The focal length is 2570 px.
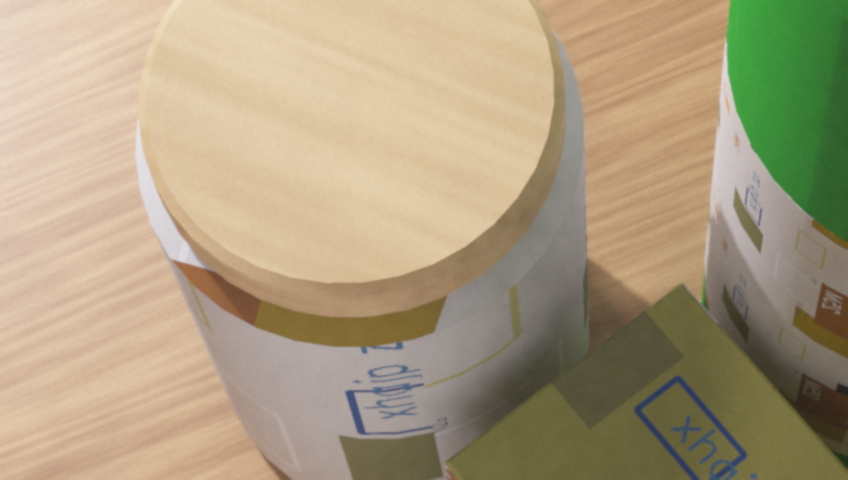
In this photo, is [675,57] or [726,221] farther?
[675,57]

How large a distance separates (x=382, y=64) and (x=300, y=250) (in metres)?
0.040

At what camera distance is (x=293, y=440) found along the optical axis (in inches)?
22.16

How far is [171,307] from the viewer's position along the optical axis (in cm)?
62.5

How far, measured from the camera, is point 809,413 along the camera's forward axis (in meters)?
0.546

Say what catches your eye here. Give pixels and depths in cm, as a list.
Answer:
- jar (369,218): 47.7 cm

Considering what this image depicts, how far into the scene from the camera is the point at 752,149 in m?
0.463

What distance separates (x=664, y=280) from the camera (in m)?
0.619

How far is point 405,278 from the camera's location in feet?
1.552

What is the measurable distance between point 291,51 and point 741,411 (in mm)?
117

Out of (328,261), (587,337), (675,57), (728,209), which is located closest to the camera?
(328,261)

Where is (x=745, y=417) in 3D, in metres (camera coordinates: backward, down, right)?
(-0.518, 0.036, 0.065)

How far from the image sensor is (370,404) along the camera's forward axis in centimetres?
52.2

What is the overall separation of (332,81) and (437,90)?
20 millimetres

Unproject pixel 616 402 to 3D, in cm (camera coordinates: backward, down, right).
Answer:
(-52.1, 3.3, 3.9)

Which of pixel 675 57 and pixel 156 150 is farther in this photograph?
pixel 675 57

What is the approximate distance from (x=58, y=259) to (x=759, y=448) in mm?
199

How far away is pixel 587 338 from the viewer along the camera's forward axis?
23.59 inches
